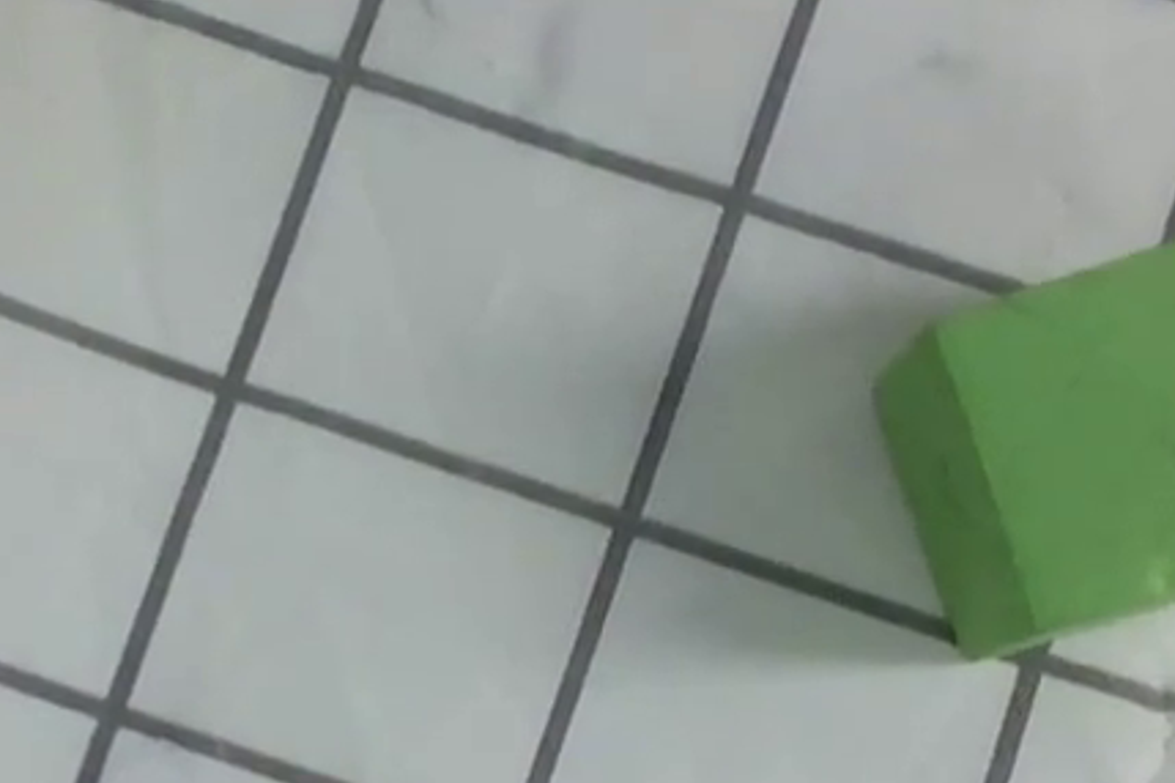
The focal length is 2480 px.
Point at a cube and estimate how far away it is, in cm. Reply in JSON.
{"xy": [1116, 433], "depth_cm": 25.3}
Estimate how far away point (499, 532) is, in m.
0.29
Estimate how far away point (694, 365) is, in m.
0.29
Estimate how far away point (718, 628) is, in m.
0.29
